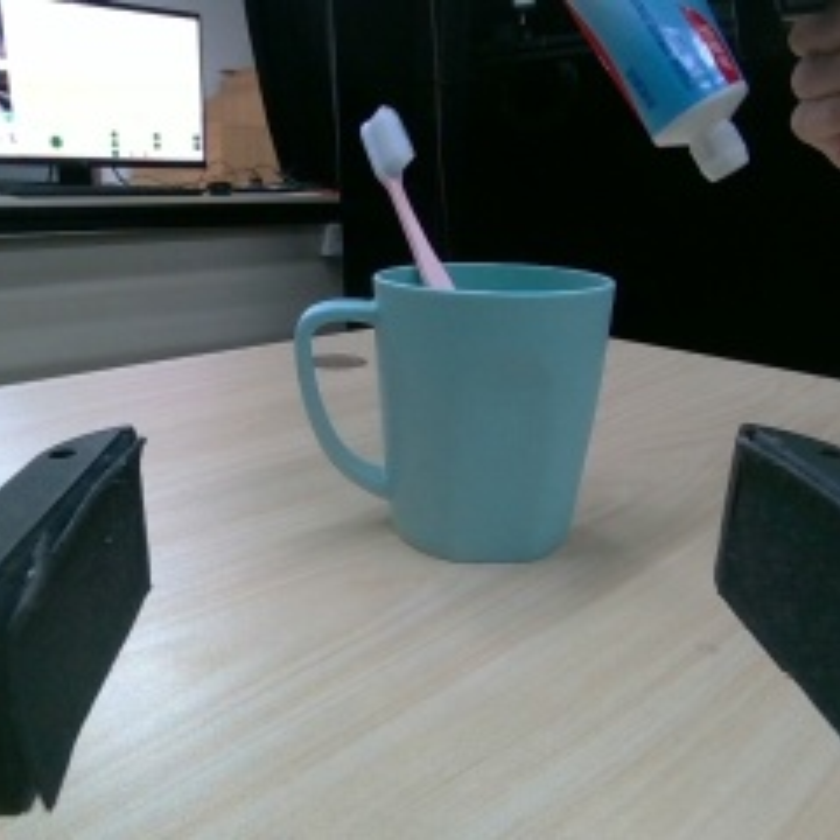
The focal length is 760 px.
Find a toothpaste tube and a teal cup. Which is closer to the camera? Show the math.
Toothpaste tube: at (659, 43), depth ≈ 28.0 cm
Teal cup: at (495, 344), depth ≈ 24.6 cm
Comparison: 24.6 < 28.0
Answer: teal cup
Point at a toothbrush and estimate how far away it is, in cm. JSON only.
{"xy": [386, 138], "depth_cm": 31.2}
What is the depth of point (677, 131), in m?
0.291
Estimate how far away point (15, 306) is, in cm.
144.3
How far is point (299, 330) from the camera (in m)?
0.285
